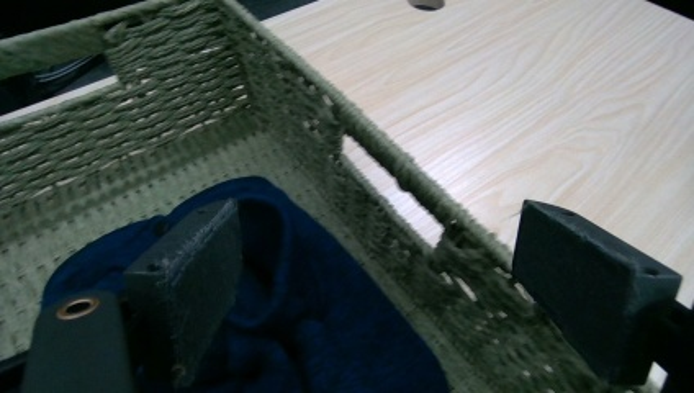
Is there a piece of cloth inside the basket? Yes, there is.
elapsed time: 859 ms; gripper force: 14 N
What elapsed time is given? 859 ms
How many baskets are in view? There is one basket.
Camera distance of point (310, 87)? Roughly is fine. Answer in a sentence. In camera coordinates, point (310, 87) has a depth of 8 inches.
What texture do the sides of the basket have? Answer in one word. Woven
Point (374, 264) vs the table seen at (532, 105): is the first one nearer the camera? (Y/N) Y.
